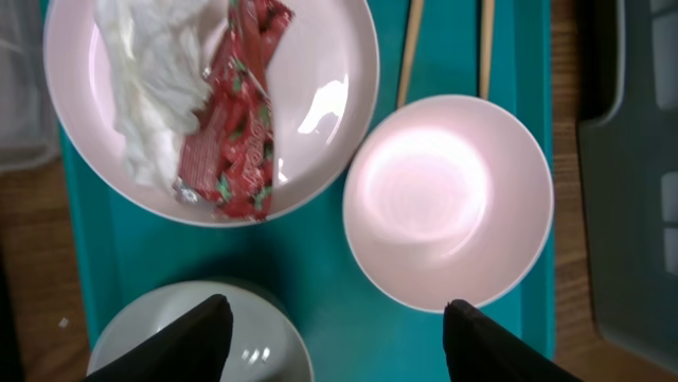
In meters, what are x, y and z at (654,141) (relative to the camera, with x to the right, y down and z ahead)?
(0.182, -0.029, 0.198)

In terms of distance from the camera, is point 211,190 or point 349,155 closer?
point 211,190

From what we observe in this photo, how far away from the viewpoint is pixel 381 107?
0.749 ft

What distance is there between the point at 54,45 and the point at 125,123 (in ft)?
0.18

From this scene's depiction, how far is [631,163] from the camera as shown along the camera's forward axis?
212 mm

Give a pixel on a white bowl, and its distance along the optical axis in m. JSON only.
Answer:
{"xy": [444, 202], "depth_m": 0.227}

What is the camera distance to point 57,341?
0.739ft

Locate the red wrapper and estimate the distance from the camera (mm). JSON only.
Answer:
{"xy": [228, 117], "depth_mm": 186}

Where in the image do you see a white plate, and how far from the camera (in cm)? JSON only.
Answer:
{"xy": [328, 96], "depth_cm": 22.0}

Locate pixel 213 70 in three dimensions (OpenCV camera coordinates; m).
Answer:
(-0.068, -0.066, 0.185)

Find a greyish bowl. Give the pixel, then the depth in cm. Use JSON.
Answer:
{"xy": [246, 327], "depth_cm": 21.8}

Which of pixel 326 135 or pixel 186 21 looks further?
pixel 326 135

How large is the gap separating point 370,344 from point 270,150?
15.1 cm

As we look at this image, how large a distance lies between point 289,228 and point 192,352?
0.16m

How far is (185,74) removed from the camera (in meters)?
0.18

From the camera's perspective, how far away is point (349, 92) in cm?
21.9

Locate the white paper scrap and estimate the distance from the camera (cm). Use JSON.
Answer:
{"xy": [142, 90], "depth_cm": 18.9}

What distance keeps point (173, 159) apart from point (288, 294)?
0.372 feet

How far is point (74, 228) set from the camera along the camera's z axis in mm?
206

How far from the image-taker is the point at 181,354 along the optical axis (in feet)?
0.22

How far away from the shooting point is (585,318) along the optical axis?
256mm

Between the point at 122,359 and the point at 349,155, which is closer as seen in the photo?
the point at 122,359
